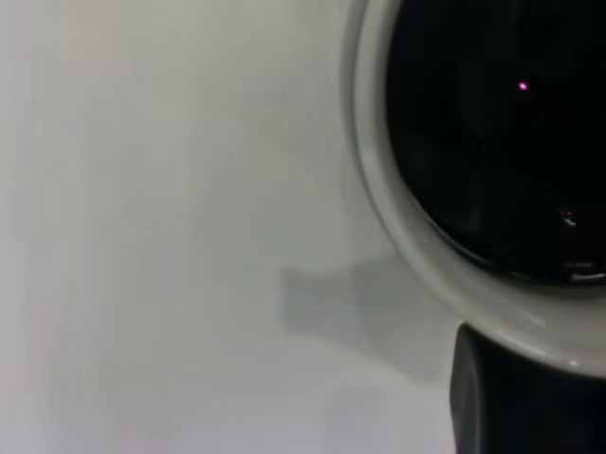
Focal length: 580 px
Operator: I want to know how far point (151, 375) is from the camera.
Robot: 250 millimeters
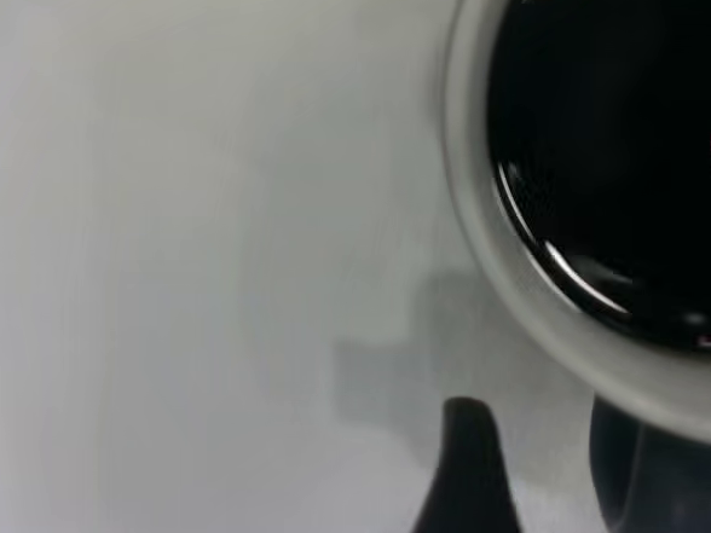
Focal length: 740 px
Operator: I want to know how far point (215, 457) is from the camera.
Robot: 243 millimeters
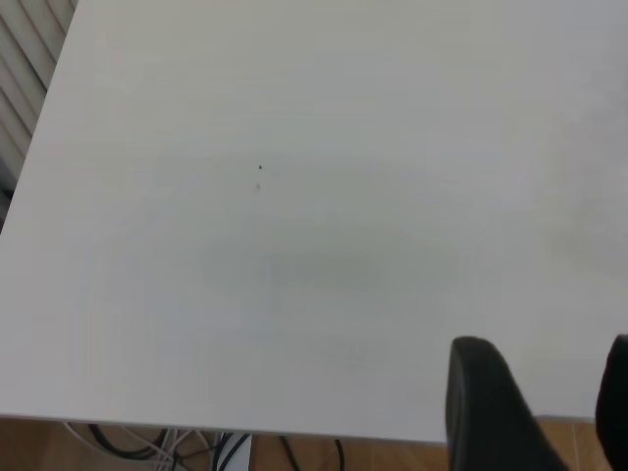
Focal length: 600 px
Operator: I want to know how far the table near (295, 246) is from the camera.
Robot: 529 millimeters
